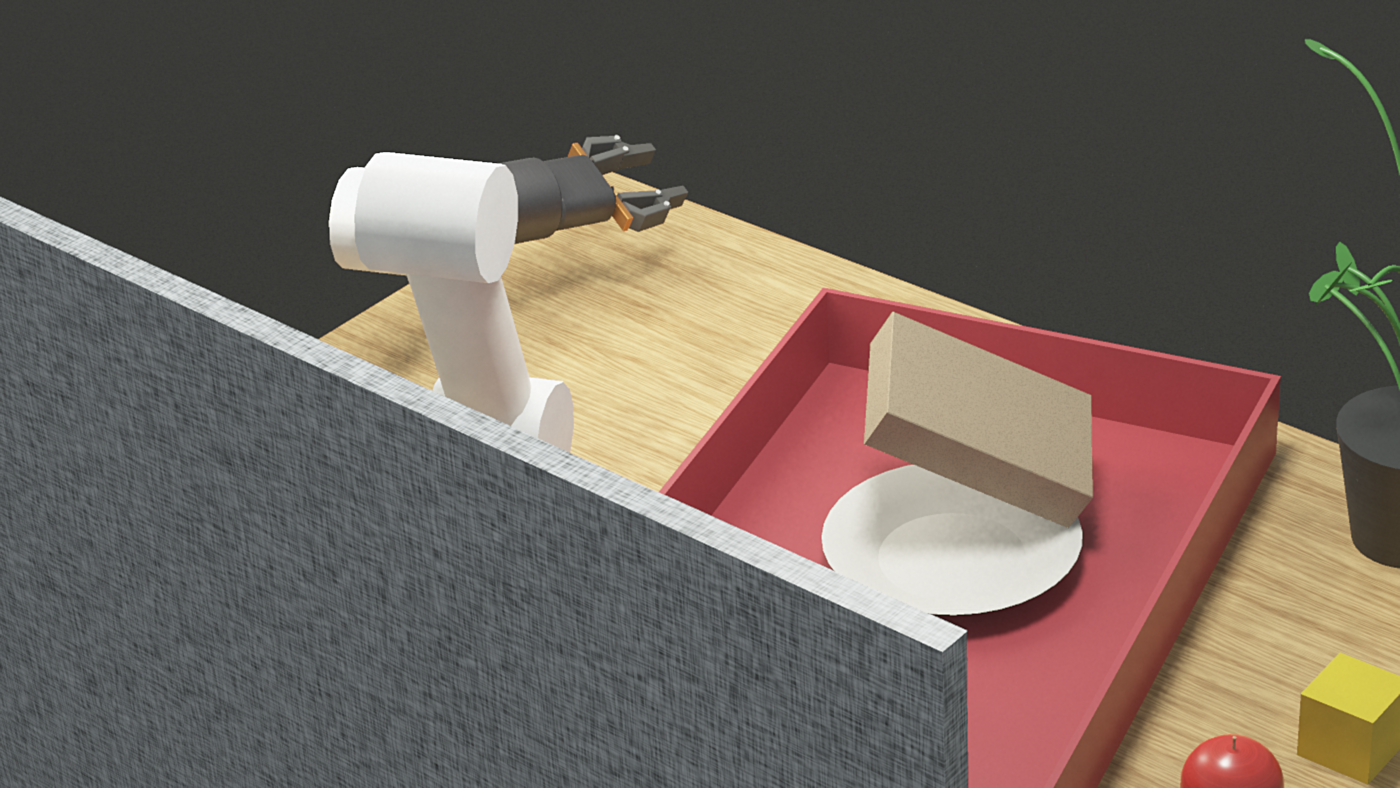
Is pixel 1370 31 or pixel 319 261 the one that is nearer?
pixel 319 261

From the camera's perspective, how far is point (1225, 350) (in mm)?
3904

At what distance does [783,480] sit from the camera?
8.151 feet

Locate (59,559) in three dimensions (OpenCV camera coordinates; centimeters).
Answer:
(-42.8, 11.1, 203.4)

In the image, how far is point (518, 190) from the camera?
8.600ft

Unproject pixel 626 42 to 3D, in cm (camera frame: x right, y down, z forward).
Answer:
(-11.4, -54.7, 472.8)

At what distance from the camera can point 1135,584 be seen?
2.342 metres

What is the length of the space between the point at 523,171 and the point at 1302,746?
0.871m

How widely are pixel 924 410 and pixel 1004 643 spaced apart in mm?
188

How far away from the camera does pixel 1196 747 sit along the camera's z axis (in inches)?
82.71

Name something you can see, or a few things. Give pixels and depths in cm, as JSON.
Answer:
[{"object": "box", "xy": [979, 420], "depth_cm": 235.0}, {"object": "plate", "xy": [944, 544], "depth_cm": 239.2}]

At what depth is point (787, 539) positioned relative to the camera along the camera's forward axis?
7.927 feet

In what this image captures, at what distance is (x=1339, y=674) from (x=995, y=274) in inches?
77.62

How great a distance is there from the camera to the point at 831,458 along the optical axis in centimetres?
250.7

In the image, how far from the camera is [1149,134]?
4.389m

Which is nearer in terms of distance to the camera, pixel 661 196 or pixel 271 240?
pixel 661 196

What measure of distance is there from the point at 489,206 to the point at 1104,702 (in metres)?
0.563

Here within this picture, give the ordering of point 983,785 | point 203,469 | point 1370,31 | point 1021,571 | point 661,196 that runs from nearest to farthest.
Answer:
1. point 203,469
2. point 983,785
3. point 1021,571
4. point 661,196
5. point 1370,31
